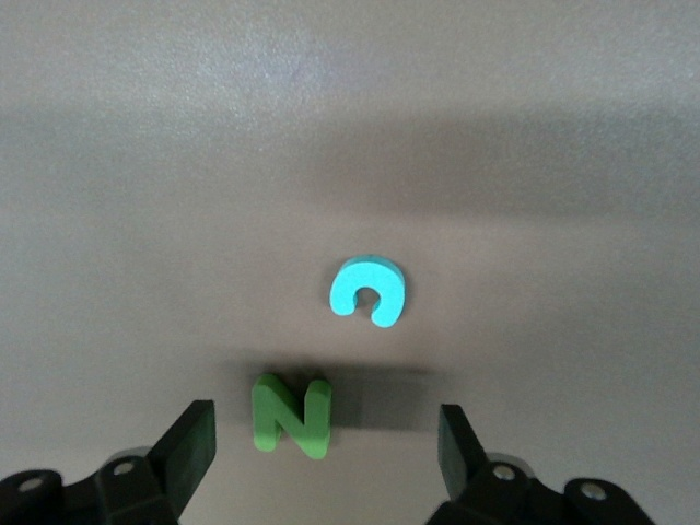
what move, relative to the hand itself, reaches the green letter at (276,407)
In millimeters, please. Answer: 19 millimetres left, 10 millimetres up, 3 millimetres back
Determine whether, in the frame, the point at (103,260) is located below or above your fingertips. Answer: above
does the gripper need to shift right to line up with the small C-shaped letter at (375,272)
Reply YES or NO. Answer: YES
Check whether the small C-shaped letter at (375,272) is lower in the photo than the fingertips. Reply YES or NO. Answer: NO
